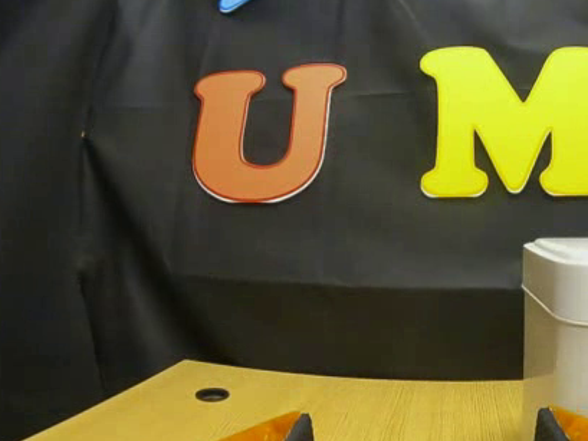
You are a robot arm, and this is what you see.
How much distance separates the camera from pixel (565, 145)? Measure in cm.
Roughly 64.1 centimetres
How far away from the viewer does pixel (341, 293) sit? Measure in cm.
Roughly 74.5 centimetres
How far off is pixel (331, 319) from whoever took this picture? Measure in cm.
Roughly 74.8 centimetres
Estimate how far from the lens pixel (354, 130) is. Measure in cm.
Roughly 77.3 centimetres
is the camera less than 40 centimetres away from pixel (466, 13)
No
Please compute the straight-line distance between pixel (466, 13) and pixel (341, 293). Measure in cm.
Roughly 60.8 centimetres
